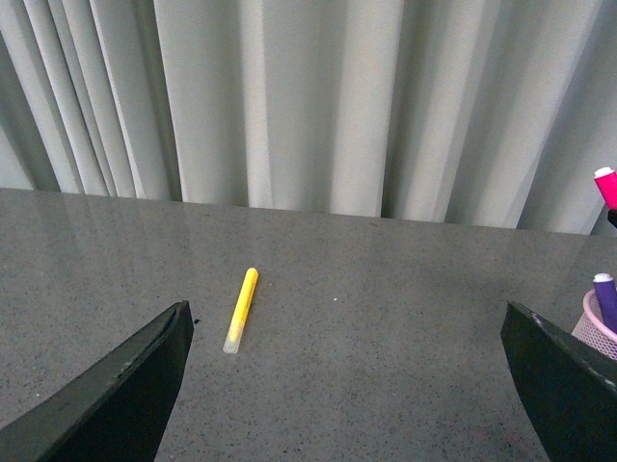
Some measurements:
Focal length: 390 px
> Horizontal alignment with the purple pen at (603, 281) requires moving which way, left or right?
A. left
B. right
B
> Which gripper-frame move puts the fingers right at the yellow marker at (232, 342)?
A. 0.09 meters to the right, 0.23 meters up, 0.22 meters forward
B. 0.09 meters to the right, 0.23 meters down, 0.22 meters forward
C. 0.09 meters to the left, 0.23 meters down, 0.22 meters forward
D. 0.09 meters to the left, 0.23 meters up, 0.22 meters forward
C
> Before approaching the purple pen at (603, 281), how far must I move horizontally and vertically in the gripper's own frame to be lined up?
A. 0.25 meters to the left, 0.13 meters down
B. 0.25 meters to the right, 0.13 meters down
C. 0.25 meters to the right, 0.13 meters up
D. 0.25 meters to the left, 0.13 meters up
B
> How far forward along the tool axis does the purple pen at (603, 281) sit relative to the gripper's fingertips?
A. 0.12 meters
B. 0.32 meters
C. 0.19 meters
C
